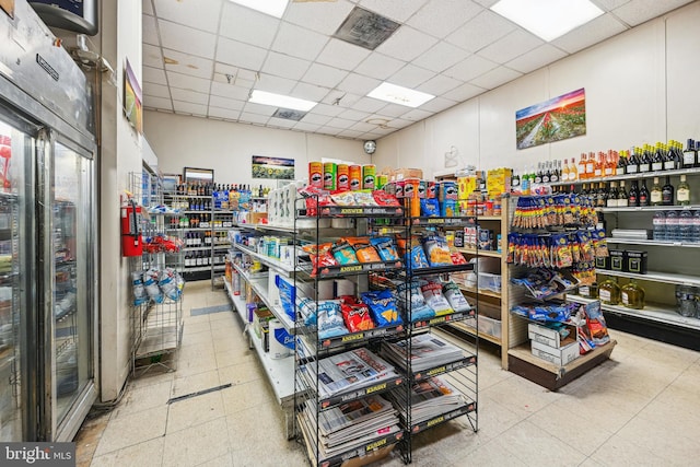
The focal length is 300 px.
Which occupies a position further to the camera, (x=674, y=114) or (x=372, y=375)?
(x=674, y=114)

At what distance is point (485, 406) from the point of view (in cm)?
220

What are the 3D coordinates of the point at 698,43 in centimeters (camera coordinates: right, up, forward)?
(393, 215, 337)

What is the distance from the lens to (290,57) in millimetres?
4594

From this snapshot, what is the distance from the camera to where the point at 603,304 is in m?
3.87

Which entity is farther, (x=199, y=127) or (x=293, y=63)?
(x=199, y=127)

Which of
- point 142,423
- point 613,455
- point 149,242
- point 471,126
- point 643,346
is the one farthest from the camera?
point 471,126

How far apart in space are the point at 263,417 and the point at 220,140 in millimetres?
6912

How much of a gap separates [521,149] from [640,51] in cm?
180

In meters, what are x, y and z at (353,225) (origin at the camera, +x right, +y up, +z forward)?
(0.03, 0.05, 2.00)

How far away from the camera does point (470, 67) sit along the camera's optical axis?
16.0 ft

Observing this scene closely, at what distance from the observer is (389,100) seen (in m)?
6.25

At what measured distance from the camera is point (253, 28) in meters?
3.91

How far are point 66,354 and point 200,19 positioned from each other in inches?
153

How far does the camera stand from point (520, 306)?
273cm

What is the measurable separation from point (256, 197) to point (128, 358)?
4.85 metres

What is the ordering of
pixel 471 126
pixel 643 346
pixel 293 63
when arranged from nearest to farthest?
pixel 643 346 < pixel 293 63 < pixel 471 126

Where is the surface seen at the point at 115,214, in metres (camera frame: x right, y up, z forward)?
(-1.76, 0.14, 2.25)

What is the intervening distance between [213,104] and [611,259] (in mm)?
7466

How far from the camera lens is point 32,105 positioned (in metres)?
1.34

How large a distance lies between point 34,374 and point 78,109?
1.53 meters

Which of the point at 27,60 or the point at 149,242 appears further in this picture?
the point at 149,242

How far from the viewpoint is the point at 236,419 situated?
2.09 metres
